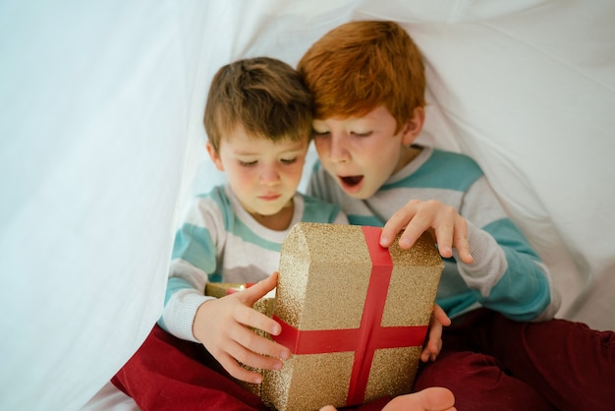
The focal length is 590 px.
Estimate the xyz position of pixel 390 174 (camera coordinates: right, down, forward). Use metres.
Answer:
(0.15, -0.06, 1.06)

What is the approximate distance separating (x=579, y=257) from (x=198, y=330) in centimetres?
63

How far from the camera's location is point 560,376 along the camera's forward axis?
78 centimetres

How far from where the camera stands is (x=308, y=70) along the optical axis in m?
0.99

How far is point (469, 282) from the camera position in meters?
0.83

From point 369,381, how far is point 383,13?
610 millimetres

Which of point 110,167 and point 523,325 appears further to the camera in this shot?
point 523,325

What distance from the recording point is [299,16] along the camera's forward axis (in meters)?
1.02

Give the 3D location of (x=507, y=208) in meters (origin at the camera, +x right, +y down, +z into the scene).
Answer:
(0.34, 0.01, 1.02)

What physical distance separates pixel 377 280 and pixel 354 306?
0.04 m

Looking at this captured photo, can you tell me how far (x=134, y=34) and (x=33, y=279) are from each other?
25 centimetres

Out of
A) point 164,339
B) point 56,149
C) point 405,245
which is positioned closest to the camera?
point 56,149

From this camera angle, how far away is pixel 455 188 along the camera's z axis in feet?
3.36

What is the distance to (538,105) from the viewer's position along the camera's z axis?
96cm

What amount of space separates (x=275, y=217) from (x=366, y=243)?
0.41m

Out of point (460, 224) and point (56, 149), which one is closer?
point (56, 149)

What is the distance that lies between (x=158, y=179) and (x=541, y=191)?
2.09ft

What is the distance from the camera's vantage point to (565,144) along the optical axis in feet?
3.07

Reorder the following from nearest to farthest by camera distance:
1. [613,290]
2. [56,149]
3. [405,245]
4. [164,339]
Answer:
[56,149]
[405,245]
[164,339]
[613,290]

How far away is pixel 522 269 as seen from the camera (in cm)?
84

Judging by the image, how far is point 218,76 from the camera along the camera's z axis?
0.97 meters

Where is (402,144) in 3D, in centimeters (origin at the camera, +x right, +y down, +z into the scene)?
(17, -11, 105)
